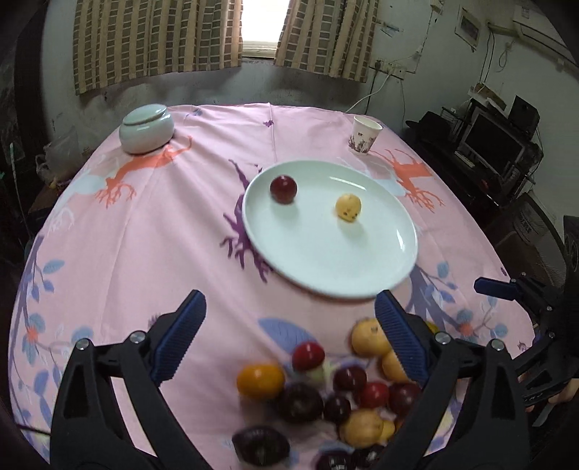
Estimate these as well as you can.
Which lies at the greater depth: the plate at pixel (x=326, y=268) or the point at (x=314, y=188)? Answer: The point at (x=314, y=188), by depth.
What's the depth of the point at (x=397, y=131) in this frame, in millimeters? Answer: Roughly 1240 mm.
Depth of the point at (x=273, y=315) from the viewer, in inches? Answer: 8.8 in or so.
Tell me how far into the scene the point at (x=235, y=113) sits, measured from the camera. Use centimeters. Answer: Looks like 55.2 cm.
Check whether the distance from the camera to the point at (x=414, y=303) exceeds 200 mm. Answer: Yep.
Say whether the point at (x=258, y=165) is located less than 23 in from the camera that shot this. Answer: Yep.
